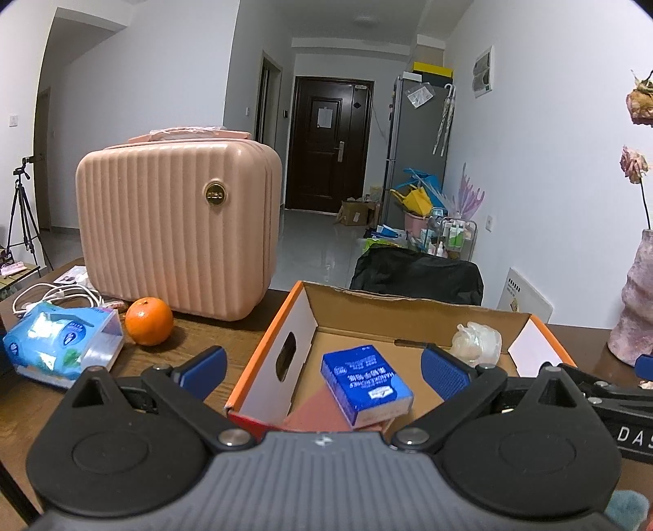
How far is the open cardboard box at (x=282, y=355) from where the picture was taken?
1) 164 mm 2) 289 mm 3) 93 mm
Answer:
2)
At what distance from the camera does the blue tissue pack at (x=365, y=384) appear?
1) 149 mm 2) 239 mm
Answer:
2)
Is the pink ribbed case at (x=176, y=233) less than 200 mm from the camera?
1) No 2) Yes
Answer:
1)
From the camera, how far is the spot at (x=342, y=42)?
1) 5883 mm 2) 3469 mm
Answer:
2)
